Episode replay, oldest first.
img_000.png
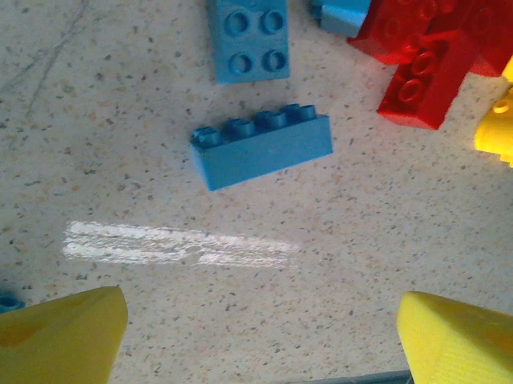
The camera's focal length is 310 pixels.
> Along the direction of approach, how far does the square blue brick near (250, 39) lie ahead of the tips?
3.3 inches
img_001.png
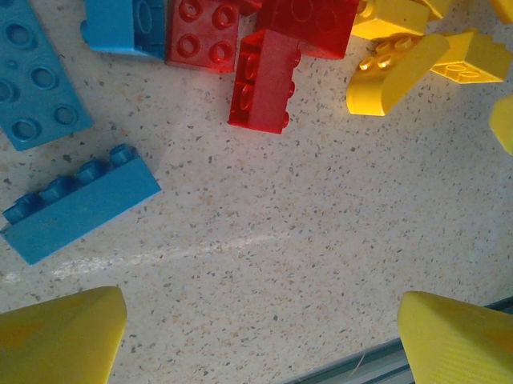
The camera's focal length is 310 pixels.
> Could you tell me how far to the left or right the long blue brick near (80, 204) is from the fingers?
left: 3.1 inches
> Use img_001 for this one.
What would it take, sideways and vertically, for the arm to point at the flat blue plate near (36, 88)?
left: 3.6 inches, up: 2.1 inches
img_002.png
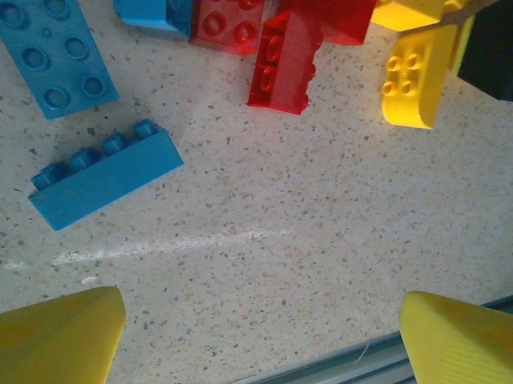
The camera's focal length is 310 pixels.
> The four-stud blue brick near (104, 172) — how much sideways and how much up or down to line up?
left: 2.7 inches, up: 0.7 inches
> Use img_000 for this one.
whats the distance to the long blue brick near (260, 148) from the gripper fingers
2.8 inches
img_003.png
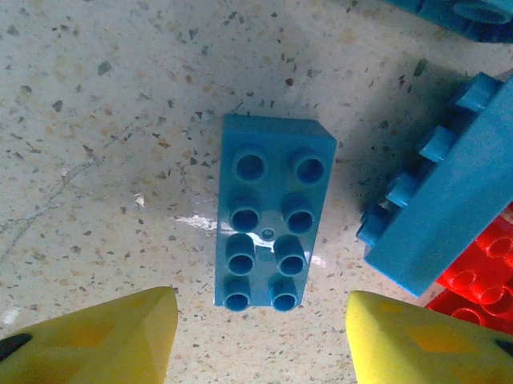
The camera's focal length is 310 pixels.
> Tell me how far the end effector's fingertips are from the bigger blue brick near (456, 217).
2.4 inches
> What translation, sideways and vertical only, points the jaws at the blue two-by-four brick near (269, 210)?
right: 0.1 inches, up: 1.0 inches
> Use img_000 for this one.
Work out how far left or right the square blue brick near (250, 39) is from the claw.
left: 0.2 inches
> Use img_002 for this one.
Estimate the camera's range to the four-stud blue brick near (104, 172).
5.3 inches
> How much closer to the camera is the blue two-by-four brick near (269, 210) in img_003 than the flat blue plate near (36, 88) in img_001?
1.4 inches
